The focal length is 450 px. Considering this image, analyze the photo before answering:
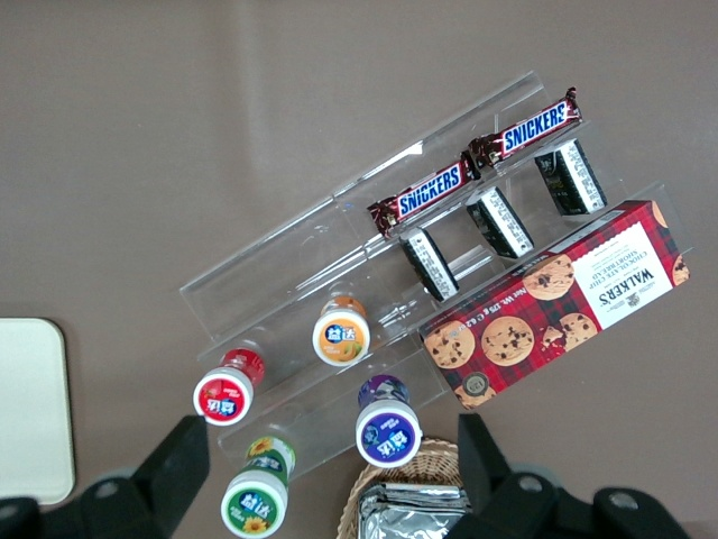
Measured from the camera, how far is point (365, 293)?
581 millimetres

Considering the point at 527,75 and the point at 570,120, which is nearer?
the point at 570,120

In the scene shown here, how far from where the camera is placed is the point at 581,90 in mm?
549

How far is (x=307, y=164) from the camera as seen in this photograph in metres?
0.561

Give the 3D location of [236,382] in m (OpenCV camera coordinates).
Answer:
(-0.124, 0.111, 0.426)

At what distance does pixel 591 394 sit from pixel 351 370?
32.8 centimetres

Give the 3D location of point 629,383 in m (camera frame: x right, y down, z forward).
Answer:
(0.353, 0.157, 0.600)

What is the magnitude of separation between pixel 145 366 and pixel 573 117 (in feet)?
1.938

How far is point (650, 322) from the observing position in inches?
23.08

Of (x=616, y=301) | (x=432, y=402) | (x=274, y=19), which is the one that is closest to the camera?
(x=616, y=301)

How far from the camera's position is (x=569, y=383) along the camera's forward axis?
1.952 ft

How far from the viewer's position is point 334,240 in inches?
22.58

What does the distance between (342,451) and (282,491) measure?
14.1 centimetres

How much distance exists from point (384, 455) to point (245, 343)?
0.248 m

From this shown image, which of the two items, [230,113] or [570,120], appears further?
[230,113]

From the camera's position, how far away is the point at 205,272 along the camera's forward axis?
572mm

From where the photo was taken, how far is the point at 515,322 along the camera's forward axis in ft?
1.354

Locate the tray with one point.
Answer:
[35,410]
